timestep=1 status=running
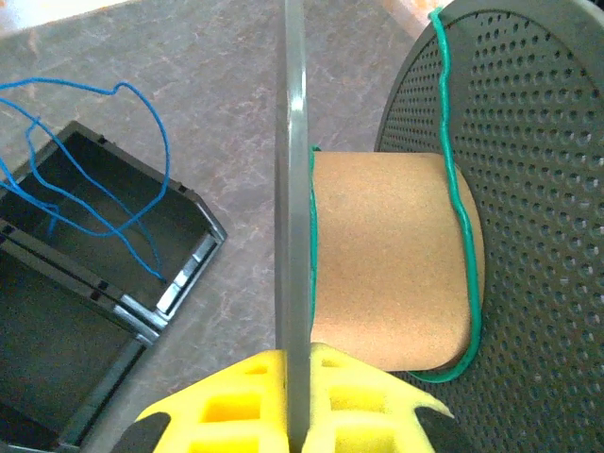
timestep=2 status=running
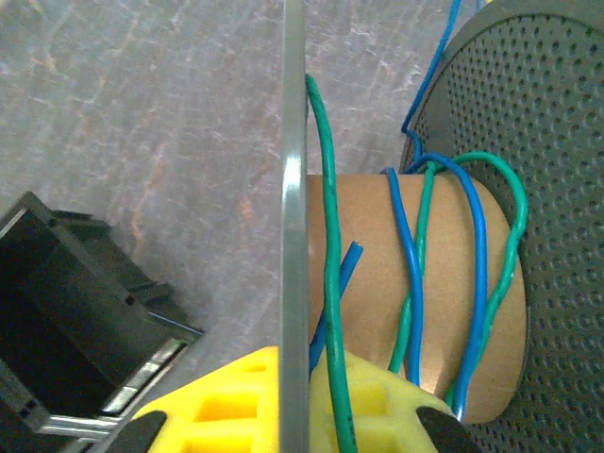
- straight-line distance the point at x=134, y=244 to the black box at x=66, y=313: 9.6 cm.
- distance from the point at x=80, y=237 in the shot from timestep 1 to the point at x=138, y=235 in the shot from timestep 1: 5.7 cm.
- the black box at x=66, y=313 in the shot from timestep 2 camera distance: 36.7 cm.
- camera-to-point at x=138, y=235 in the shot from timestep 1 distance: 40.5 cm.
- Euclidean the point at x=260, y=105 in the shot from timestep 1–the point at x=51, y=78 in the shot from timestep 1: 25.7 cm.
